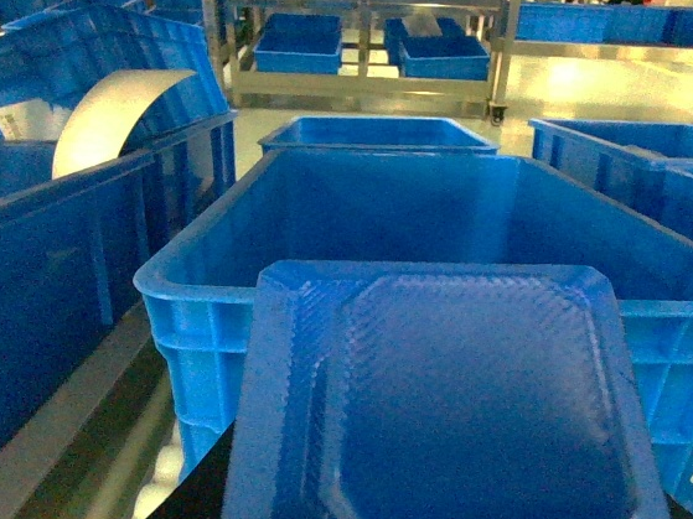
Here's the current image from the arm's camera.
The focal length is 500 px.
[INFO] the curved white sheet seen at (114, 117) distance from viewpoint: 54.4 cm
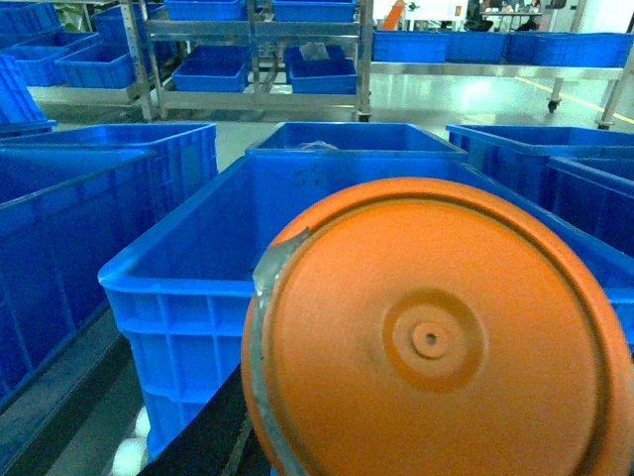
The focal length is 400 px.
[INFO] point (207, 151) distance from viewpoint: 97.5 cm
